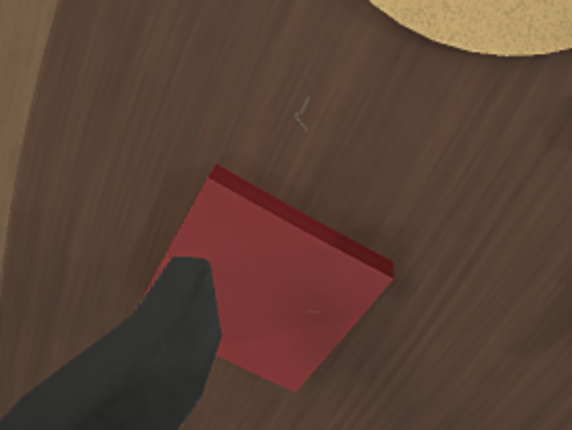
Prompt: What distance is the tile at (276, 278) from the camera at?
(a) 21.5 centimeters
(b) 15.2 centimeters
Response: b

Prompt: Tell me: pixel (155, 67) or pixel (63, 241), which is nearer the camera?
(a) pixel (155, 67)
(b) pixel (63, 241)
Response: a

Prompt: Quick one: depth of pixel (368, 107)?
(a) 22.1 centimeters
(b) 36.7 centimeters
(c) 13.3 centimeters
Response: c

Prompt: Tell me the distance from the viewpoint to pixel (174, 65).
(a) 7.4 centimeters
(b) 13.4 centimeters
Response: b

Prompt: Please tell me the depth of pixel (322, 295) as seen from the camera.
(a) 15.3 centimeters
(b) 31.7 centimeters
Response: a

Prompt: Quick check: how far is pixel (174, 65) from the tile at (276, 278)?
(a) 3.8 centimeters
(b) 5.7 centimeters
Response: b

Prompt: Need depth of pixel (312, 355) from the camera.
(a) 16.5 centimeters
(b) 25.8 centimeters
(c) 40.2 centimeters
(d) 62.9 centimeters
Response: a

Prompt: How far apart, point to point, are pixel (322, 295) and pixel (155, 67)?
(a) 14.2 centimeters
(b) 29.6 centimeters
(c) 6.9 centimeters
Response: c

